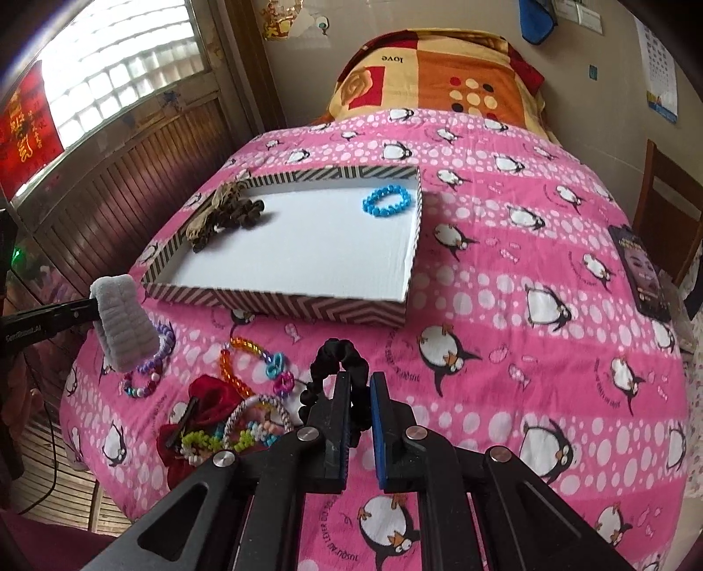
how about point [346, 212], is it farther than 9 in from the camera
Yes
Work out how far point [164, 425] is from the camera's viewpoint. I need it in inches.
About 7.6 in.
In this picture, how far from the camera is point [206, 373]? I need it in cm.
Roughly 22.5 cm from the viewpoint.
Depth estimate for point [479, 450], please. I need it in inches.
The depth is 6.1 in.
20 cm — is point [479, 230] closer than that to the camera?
No
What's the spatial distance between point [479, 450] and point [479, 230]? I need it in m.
roughly 0.235 m
